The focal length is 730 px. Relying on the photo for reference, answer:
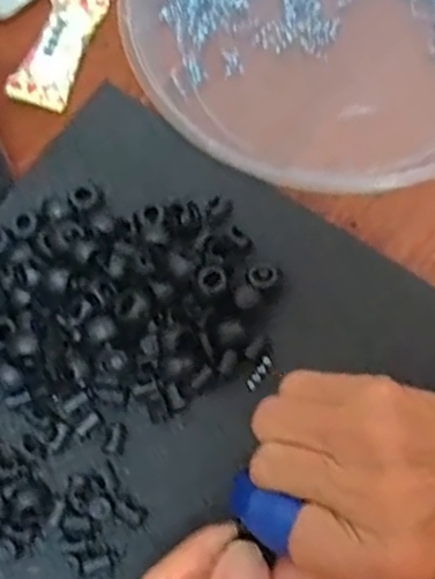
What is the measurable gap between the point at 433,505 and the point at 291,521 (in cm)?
4.8

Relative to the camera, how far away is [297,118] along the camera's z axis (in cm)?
40.4

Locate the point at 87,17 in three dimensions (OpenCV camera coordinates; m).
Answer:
(-0.073, -0.153, 0.432)

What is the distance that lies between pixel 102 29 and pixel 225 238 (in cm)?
16.1

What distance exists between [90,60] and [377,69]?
0.535 feet

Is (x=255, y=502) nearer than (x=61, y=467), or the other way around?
(x=255, y=502)

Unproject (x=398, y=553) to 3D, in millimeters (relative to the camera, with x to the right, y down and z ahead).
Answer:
(58, 84, 225)

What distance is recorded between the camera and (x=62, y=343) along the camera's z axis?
34.6 cm

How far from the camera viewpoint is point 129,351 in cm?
34.3

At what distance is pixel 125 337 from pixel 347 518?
0.486ft

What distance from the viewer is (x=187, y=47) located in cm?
42.0

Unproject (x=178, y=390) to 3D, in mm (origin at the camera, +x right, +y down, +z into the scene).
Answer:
(-18, 47, 341)

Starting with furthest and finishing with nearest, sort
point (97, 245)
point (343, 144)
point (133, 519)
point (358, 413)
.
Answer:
point (343, 144) → point (97, 245) → point (133, 519) → point (358, 413)

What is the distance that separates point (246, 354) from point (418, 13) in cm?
21.7

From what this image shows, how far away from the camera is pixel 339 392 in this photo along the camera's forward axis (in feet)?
0.84

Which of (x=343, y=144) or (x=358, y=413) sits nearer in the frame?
(x=358, y=413)

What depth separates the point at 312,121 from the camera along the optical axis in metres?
0.40

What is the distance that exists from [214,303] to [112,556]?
12.5cm

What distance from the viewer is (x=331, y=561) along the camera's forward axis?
23.5 centimetres

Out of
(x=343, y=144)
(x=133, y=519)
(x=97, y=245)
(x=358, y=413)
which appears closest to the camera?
(x=358, y=413)

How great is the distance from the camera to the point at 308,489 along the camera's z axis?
9.61 inches

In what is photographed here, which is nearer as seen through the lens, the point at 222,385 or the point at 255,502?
the point at 255,502

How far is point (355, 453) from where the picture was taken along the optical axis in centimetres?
23.6
